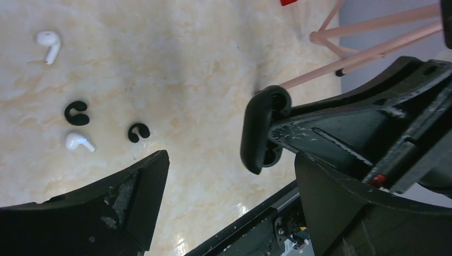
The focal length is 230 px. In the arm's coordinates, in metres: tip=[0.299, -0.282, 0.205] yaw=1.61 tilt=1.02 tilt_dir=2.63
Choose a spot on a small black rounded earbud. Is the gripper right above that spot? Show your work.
Small black rounded earbud: pixel (143, 130)
Going straight down, the gripper lands at: (134, 136)
Offset right in the image ≈ 0.010 m
Offset up in the image ≈ 0.008 m
Image right, in the arm's axes = (cos(yaw), sin(yaw)) = (cos(1.61), sin(1.61)) = (-0.039, 0.999)
Image up, in the arm's axes = (-sin(yaw), cos(yaw)) = (-0.999, -0.039)
Move = offset right * image right + offset up * image up = 0.010 * (-0.039, 0.999) + 0.008 * (-0.999, -0.039) = (-0.008, 0.010) m
Target = tip + move = (0.299, -0.282) + (-0.008, 0.010) = (0.291, -0.272) m
Length of the move = sqrt((-0.008)^2 + 0.010^2) = 0.013 m
Lined up (within 0.02 m)? 0.013 < 0.02, so yes
